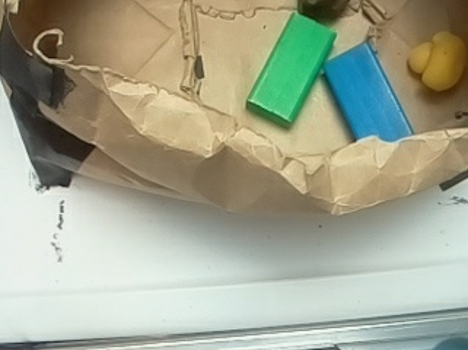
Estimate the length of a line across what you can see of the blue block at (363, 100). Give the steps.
True size ≈ 3.0 cm
Endpoints: (341, 111), (390, 87)
Size in pixels = √((390 − 341)² + (111 − 87)²) = 55 px
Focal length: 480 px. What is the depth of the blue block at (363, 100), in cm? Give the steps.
Distance from the camera = focal length × true size ÷ size in pixels = 480 × 3.0 ÷ 55 = 26.2 cm
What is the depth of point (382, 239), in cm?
28.3
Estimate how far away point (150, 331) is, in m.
0.284
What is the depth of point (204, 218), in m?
0.287
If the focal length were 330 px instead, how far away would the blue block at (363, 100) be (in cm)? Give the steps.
Distance from the camera = focal length × true size ÷ size in pixels = 330 × 3.0 ÷ 55 = 18.0 cm
